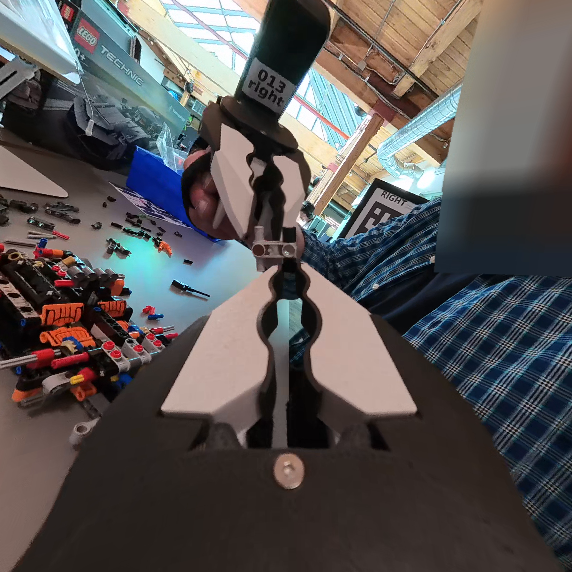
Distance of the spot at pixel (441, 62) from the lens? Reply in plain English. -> Approximately 3156 mm.
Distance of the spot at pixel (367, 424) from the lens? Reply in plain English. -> Approximately 60 mm.
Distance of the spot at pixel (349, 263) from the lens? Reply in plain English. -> Approximately 444 mm.
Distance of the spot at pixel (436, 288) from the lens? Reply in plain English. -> Approximately 312 mm.
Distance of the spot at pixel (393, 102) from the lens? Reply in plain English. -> Approximately 3796 mm.
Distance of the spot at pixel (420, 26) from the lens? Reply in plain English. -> Approximately 2965 mm.
